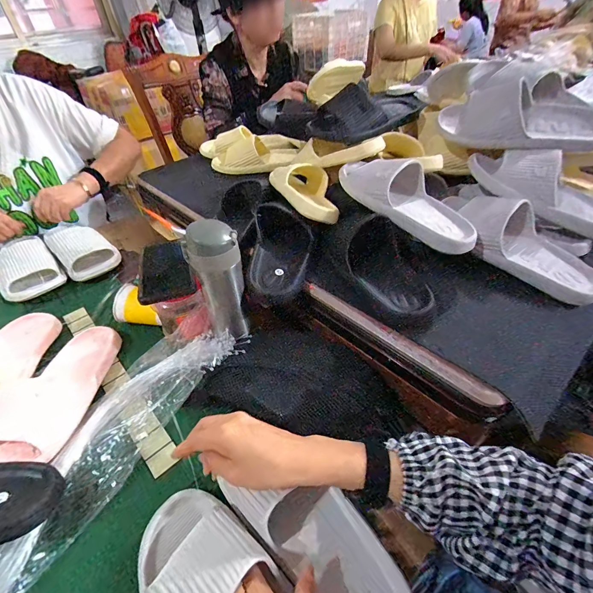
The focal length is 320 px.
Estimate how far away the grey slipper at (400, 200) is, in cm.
51.7
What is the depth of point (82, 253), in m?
0.738
